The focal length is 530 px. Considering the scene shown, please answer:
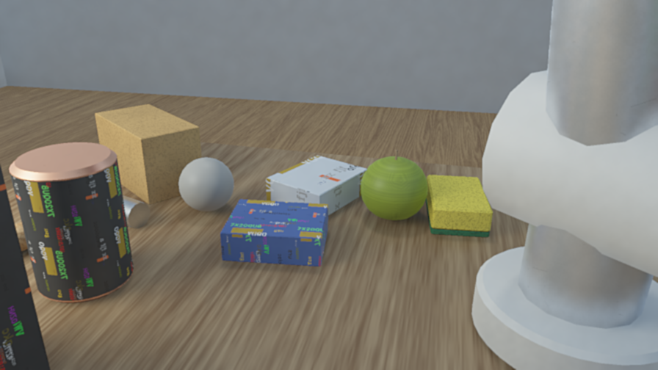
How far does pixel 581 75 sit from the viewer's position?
29.0 cm

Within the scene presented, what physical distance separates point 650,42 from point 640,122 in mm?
43

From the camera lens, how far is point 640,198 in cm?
28.2

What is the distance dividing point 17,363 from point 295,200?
300 mm

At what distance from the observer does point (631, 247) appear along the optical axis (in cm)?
29.6

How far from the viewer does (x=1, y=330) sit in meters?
0.306

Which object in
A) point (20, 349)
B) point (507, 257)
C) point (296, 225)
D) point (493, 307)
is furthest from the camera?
point (296, 225)

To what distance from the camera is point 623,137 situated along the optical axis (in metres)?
0.291

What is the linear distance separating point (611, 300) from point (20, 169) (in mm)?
408

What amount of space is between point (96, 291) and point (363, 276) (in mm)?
215

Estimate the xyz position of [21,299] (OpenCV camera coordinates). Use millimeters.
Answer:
(-180, 67, 313)

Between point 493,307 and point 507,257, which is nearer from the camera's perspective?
point 493,307

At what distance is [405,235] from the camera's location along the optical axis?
0.528 m

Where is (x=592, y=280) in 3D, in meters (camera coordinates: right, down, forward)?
(0.165, 0.060, 0.333)

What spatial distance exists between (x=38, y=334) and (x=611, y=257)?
352mm

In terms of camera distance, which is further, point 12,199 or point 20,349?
point 12,199

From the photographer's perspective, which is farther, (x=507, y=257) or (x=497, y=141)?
(x=507, y=257)

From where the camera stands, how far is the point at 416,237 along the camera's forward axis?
0.524 meters

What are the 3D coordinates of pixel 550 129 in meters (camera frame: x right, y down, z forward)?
(0.133, -0.033, 0.322)

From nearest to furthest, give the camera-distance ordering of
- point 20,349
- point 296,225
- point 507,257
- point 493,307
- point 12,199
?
1. point 20,349
2. point 493,307
3. point 507,257
4. point 296,225
5. point 12,199

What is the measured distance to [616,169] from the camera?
0.291m

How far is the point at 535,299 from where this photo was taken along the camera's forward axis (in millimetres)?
365

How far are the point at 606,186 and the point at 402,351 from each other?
0.567 feet
